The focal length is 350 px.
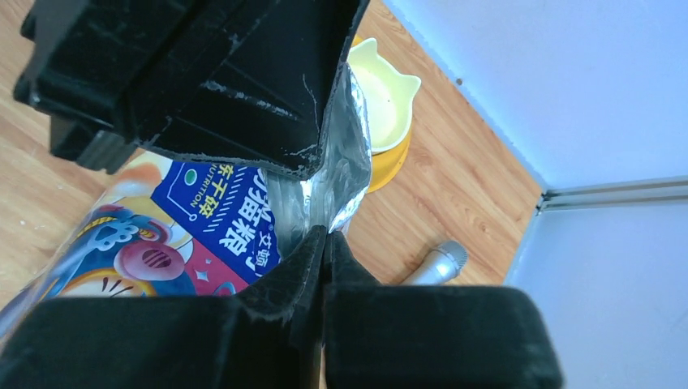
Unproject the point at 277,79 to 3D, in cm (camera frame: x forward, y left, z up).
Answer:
(9.7, 1.8, 3.2)

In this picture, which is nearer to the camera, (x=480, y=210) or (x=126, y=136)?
(x=126, y=136)

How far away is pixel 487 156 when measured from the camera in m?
0.579

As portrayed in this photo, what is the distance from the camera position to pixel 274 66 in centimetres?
9.3

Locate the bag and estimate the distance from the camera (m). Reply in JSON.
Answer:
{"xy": [211, 219], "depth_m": 0.221}

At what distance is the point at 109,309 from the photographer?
3.3 centimetres

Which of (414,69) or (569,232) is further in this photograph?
(569,232)

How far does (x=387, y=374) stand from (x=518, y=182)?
2.162 ft

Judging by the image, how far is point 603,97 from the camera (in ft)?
1.568

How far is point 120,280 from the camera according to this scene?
17.3 cm

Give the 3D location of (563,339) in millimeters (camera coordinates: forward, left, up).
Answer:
(506, -327, -215)

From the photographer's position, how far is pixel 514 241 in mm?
589

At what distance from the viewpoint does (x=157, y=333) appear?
32 millimetres

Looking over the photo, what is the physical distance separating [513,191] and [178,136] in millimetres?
616

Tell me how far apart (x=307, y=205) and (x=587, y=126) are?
0.555m

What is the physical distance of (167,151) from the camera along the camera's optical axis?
0.280 feet

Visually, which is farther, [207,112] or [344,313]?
[207,112]
